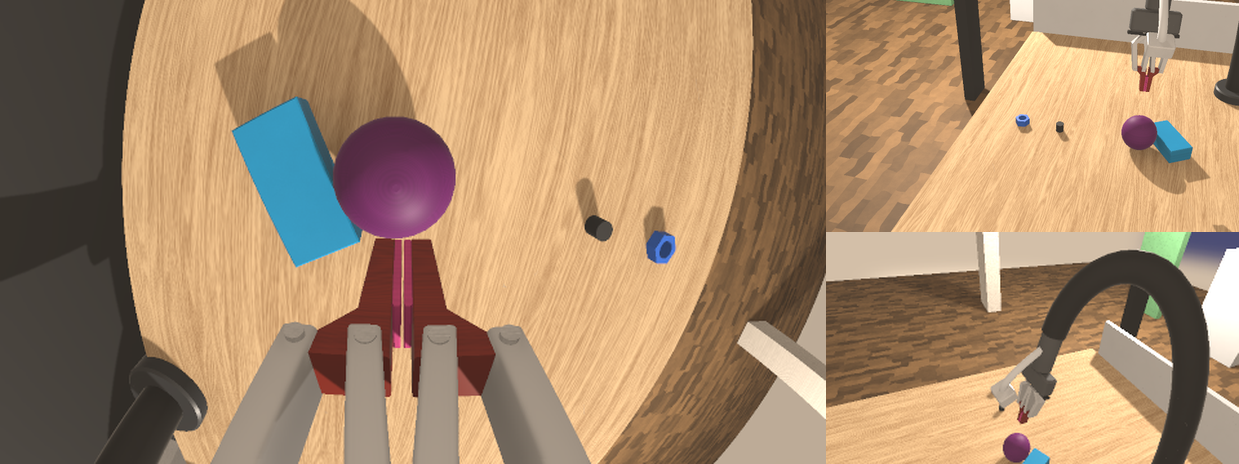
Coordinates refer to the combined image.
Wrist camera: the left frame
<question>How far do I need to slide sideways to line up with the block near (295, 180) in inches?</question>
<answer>Left 2.4 inches.</answer>
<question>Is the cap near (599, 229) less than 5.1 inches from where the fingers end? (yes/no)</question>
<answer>No.</answer>
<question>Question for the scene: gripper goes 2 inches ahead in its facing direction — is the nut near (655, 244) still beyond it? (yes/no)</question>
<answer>Yes.</answer>
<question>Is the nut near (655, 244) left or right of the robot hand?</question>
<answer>Right.</answer>
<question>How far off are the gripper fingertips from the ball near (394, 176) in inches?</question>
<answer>Around 2.2 inches.</answer>
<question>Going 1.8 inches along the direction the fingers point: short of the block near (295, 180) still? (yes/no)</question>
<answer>Yes.</answer>
